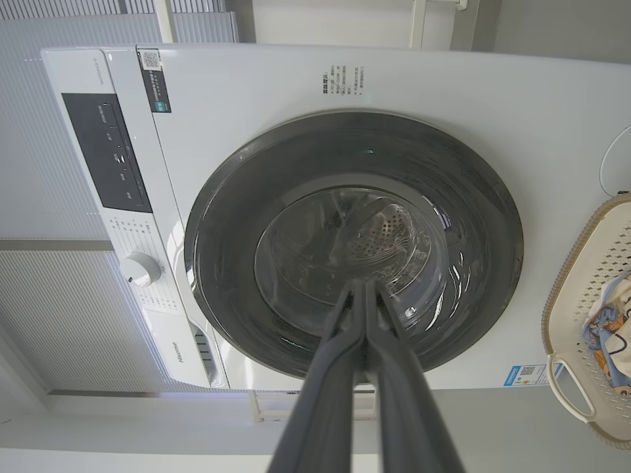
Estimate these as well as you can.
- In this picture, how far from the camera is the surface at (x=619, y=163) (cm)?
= 36.8
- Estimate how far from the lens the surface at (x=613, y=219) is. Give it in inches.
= 15.1
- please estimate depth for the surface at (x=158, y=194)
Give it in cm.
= 44.0
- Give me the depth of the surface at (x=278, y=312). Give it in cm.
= 54.1
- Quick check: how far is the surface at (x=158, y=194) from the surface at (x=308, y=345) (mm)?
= 331
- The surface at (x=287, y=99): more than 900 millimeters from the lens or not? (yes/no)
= No.
